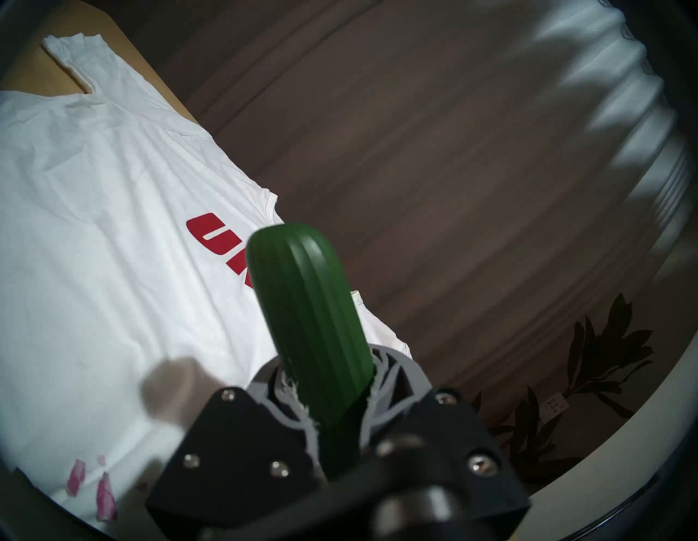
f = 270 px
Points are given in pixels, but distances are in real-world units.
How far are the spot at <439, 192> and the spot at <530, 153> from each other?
0.408 m
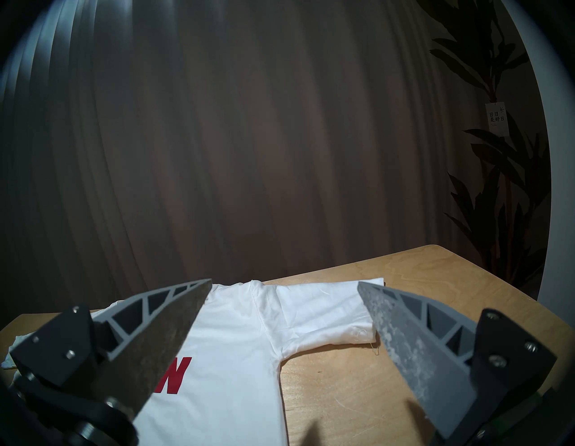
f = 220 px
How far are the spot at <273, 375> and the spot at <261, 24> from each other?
1.172 m
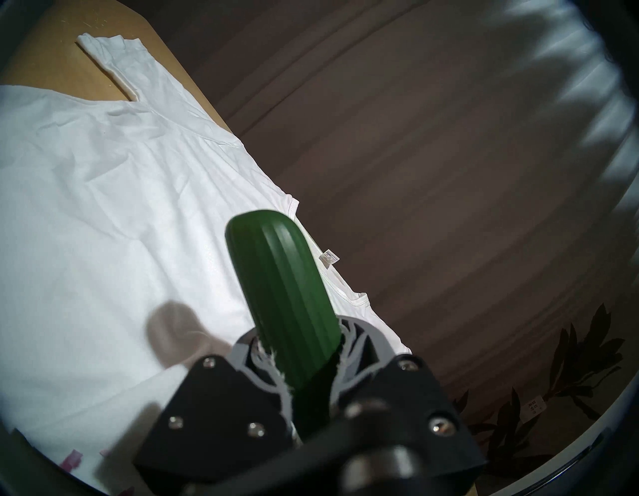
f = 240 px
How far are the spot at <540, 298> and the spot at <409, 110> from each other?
1.016 m
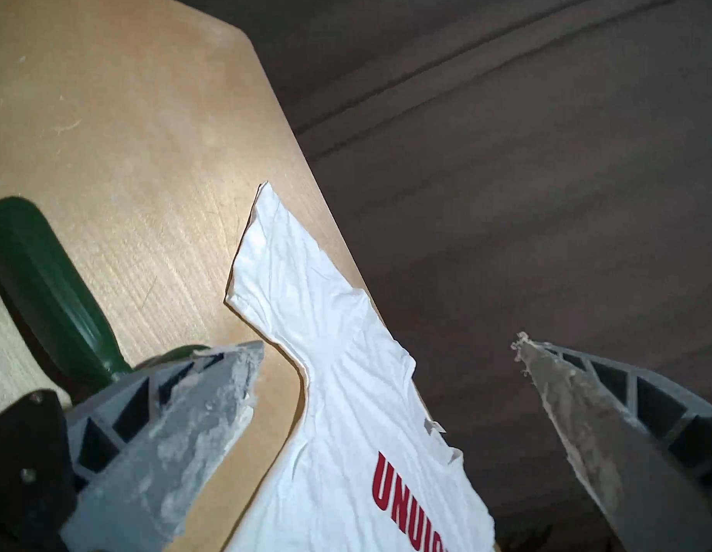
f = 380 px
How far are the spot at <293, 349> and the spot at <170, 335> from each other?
0.122 m
